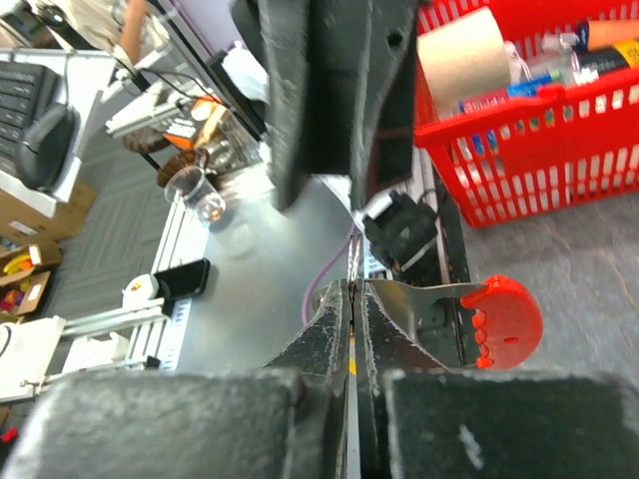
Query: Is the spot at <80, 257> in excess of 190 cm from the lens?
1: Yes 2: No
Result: 1
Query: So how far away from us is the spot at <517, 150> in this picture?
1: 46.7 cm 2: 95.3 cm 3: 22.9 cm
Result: 1
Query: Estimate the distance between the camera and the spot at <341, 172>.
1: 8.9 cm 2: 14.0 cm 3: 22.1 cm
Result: 3
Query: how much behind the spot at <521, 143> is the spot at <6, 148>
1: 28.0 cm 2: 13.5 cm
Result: 2
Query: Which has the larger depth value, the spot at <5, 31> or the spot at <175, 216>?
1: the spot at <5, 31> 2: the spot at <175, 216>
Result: 1
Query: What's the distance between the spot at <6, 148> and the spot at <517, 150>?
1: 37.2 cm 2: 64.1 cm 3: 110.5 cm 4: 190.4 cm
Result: 2
